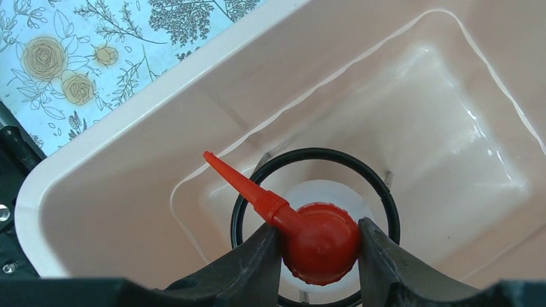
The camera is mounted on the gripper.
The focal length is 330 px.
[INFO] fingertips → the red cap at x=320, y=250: 2.4cm
